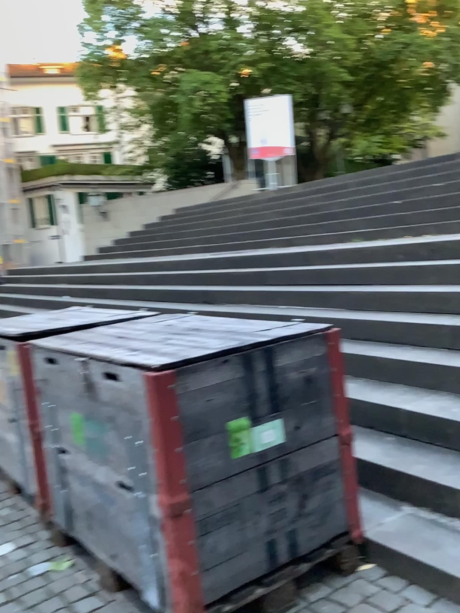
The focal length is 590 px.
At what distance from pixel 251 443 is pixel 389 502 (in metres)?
0.96

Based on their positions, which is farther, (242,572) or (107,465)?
(107,465)

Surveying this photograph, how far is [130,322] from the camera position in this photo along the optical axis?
2.91m

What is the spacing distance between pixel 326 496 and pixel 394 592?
1.29ft

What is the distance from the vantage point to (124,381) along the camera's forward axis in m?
2.07

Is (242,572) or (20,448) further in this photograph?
(20,448)

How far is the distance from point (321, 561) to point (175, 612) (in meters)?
0.58

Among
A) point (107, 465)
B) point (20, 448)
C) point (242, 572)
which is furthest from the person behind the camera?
point (20, 448)

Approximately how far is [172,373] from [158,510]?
475mm

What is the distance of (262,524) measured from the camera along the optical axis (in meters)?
2.07

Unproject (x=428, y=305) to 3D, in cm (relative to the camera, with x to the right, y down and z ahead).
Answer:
(131, -1, 397)

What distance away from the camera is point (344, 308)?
14.4ft

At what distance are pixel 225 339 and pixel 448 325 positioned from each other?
76.6 inches

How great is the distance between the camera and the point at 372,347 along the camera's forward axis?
373cm

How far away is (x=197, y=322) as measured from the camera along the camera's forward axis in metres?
2.68

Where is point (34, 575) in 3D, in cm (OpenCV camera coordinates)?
(-83, 114, 255)

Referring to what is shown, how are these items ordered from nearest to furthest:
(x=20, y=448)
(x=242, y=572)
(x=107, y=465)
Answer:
(x=242, y=572) < (x=107, y=465) < (x=20, y=448)

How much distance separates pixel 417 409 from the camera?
2958 millimetres

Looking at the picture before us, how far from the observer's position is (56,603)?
2334 millimetres

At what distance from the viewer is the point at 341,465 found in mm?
2294

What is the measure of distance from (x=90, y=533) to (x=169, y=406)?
1041mm

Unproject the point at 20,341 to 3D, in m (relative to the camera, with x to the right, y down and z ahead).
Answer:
(-1.06, 0.18, 3.00)
